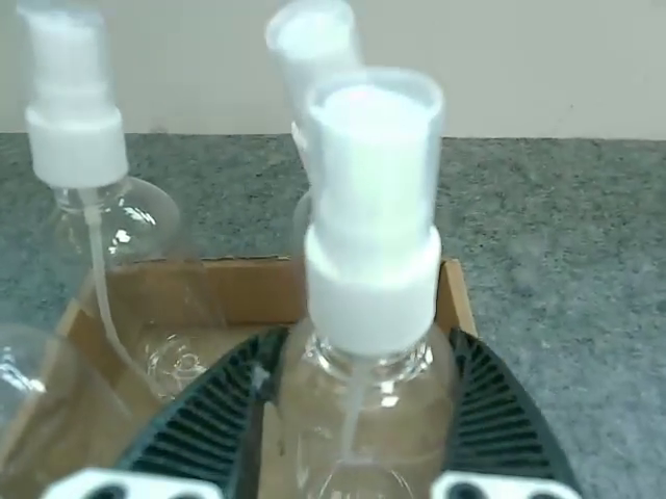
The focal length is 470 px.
Question: Tell me how far into the scene the spot at <123, 70> sits, measured from the camera.
[A] 316mm [B] 652mm
Answer: [A] 316mm

Question: Which lies at the greater depth: the spot at <541, 440> or the spot at <128, 228>?
[A] the spot at <128, 228> [B] the spot at <541, 440>
Answer: [A] the spot at <128, 228>

Question: For this image, determine the depth of the spot at <283, 389>.
[A] 100mm [B] 192mm
Answer: [A] 100mm

Question: Now determine: the spot at <334, 437> or the spot at <614, 70>, which is farther from the camera?
[A] the spot at <614, 70> [B] the spot at <334, 437>
Answer: [A] the spot at <614, 70>

Question: does the spot at <407, 432> exceed 60mm in distance from the camera
[A] No [B] Yes
Answer: [B] Yes

